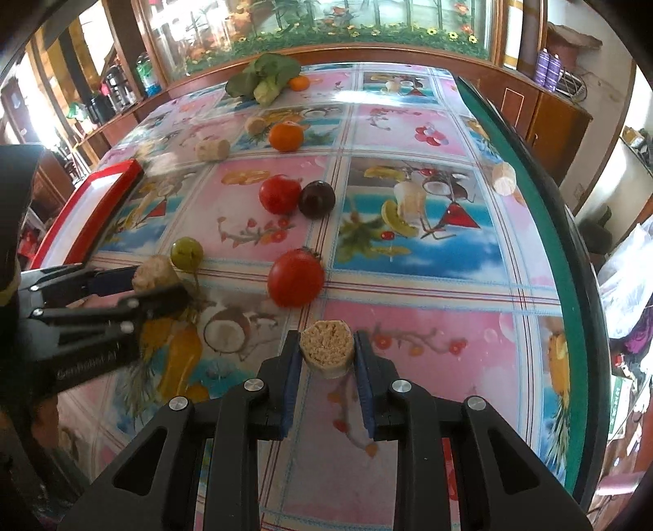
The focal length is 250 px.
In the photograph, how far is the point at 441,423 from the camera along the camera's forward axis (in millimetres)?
61

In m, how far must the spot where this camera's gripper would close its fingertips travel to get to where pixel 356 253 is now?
0.062

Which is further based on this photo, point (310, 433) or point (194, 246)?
point (194, 246)

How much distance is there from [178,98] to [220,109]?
11.34 inches

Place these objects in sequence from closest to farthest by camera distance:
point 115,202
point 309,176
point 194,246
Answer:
point 194,246 → point 309,176 → point 115,202

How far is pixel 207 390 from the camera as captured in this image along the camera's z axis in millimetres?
124

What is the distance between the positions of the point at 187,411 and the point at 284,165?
21.9 cm

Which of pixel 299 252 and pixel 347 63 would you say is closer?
pixel 299 252

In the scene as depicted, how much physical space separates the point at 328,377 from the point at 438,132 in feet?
0.912

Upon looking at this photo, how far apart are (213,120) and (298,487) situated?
469mm

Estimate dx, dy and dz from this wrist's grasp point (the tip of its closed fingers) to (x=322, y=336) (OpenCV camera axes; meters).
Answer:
(-0.002, -0.008, -0.021)

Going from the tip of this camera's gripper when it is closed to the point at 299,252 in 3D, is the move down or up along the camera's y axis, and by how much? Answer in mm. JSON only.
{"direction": "up", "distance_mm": 47}

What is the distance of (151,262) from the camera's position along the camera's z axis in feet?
0.480

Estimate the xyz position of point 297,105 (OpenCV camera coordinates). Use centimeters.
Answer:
(-3.9, -24.8, 31.2)

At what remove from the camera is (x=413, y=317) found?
135 mm

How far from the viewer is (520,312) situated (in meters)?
0.124

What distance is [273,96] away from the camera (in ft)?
1.031

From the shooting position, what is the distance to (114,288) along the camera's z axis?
0.435 feet

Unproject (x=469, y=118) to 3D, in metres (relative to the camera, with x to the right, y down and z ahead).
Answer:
(0.204, -0.216, 0.260)

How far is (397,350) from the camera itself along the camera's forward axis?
0.126m

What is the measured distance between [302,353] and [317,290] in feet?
0.123

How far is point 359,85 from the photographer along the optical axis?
1.102 feet

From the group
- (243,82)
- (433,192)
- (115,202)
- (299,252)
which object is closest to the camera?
(299,252)

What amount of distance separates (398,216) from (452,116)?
22.9cm

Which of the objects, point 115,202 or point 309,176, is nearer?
point 309,176

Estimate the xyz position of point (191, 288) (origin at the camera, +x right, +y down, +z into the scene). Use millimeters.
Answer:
(-95, 12, 162)

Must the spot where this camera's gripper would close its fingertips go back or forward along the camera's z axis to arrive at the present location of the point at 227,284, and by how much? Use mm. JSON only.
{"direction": "forward", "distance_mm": 32}
